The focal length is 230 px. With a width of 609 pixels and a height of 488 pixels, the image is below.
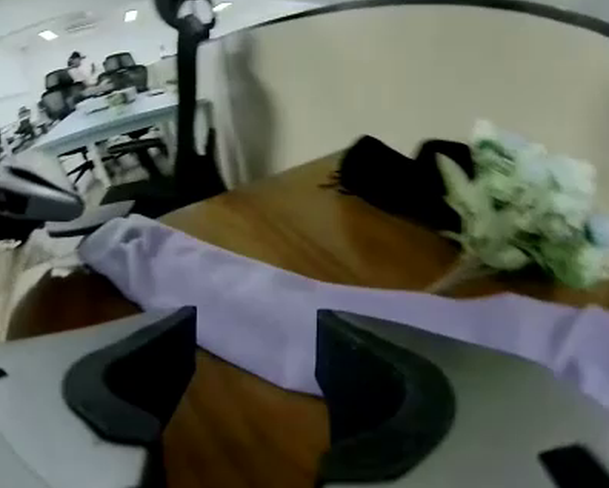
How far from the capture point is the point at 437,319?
0.166 m

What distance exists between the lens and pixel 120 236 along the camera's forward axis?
18.6cm

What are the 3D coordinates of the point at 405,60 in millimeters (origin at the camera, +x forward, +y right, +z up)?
(295, 176, 279)

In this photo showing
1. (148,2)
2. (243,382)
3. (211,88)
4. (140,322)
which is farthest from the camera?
(148,2)

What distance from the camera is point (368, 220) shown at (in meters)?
0.267

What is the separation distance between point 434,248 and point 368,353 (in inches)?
8.12

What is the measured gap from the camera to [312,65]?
1.377ft

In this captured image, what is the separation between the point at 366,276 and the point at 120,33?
5.110m

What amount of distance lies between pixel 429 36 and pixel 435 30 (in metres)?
0.013

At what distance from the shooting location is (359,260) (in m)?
0.224

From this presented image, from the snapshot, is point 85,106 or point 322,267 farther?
point 85,106

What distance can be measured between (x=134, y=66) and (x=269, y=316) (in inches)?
101.14

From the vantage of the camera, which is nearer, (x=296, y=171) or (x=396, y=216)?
(x=396, y=216)

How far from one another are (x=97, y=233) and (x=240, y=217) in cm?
16.3

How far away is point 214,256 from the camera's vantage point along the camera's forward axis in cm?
19.1

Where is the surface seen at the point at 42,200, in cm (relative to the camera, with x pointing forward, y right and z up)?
(12.5, -23.2, 2.7)

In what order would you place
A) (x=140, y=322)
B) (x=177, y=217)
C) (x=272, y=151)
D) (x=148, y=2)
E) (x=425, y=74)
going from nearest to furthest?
(x=140, y=322)
(x=177, y=217)
(x=425, y=74)
(x=272, y=151)
(x=148, y=2)

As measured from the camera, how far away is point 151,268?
17.8 cm

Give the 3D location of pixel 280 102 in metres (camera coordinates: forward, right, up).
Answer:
(0.556, -0.054, 0.385)

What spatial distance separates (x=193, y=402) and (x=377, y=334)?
0.421 feet

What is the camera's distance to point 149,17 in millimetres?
2213

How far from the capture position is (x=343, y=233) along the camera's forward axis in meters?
0.251

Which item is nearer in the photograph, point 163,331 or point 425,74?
point 163,331
